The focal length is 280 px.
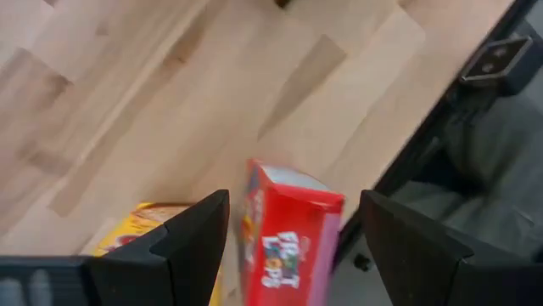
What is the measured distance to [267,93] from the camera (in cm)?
25.2

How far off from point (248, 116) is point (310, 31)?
0.097 meters

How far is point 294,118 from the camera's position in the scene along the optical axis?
259 millimetres

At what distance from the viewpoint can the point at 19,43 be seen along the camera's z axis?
21.5 cm

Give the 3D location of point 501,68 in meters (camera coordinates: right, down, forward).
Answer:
(0.197, -0.075, 0.235)

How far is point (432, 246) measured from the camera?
0.216 ft

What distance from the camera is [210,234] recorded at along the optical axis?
0.081 meters

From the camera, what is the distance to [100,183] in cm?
23.7

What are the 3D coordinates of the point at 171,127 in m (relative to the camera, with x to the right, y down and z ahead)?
(-0.089, -0.025, 0.241)

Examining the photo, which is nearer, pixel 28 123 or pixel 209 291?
pixel 209 291

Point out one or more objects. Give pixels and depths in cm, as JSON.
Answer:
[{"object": "red cereal box", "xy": [288, 234], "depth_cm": 13.7}, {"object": "yellow-orange box", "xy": [139, 225], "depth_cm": 18.8}]

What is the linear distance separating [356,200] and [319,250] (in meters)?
0.154

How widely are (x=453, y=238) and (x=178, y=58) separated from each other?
23.5 cm

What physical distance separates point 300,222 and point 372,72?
191 millimetres

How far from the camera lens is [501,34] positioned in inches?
11.03

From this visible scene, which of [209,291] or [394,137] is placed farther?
[394,137]

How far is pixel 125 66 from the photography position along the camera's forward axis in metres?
0.229

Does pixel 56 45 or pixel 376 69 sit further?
pixel 376 69
